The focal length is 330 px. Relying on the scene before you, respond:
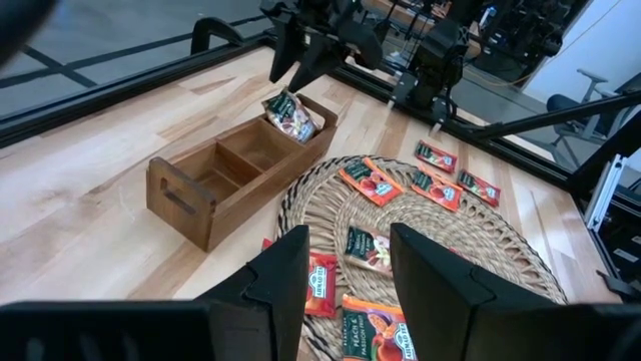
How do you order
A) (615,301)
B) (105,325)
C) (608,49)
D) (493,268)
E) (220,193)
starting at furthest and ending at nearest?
(608,49)
(615,301)
(493,268)
(220,193)
(105,325)

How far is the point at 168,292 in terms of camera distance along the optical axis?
0.257 m

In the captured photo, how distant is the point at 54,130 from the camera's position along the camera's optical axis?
0.342 meters

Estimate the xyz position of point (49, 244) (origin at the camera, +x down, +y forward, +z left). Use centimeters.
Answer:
(4.8, 25.4, 21.6)

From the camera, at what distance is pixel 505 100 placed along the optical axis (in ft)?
11.350

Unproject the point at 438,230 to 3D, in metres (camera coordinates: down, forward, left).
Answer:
(0.061, 0.422, -0.150)

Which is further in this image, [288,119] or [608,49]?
[608,49]

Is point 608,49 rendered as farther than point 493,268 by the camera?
Yes

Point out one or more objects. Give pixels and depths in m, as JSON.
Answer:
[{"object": "mat", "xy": [351, 281], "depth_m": 0.318}]

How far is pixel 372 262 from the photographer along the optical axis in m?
0.340

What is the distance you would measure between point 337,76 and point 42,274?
612mm

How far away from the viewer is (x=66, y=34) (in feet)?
6.514

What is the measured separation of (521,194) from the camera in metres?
0.598

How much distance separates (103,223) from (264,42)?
21.95 inches

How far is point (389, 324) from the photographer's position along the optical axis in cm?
29.0

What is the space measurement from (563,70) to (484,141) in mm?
3907

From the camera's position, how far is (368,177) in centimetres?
45.2

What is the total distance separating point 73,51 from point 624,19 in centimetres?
479.3
